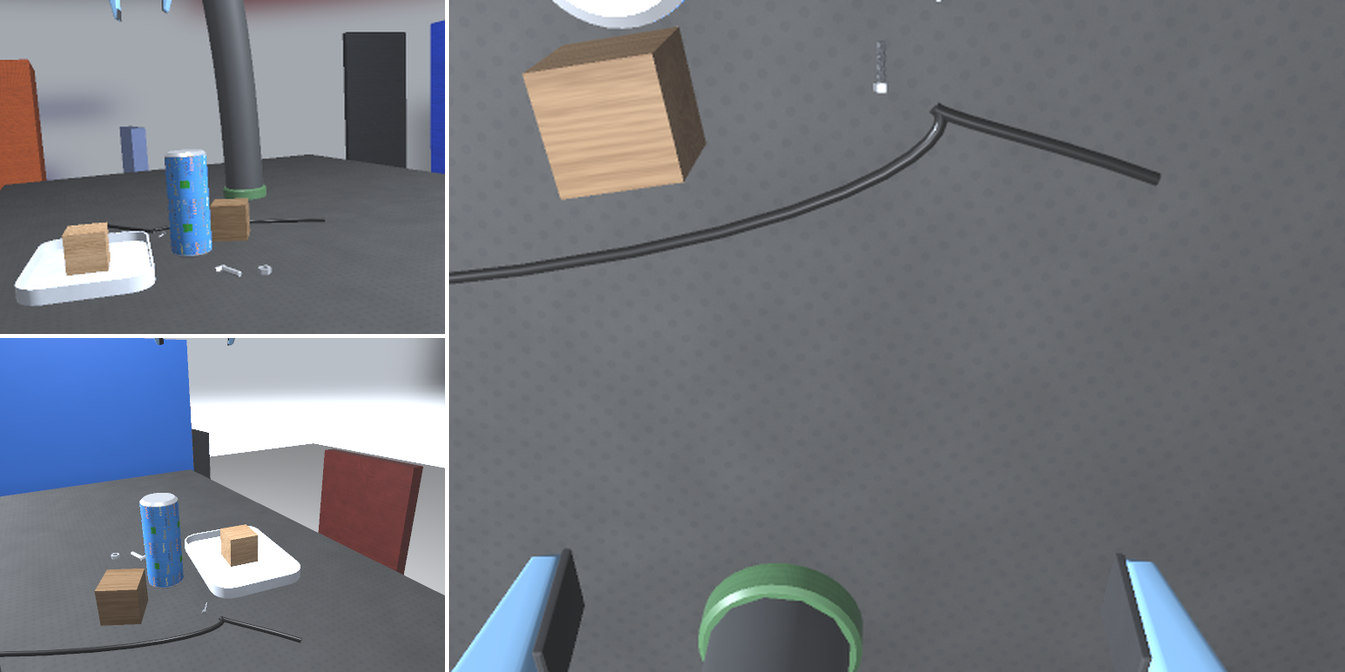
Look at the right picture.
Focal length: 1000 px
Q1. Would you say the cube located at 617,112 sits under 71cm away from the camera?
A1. yes

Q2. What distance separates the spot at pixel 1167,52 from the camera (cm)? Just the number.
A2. 41.3

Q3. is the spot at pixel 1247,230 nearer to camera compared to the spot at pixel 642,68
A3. no

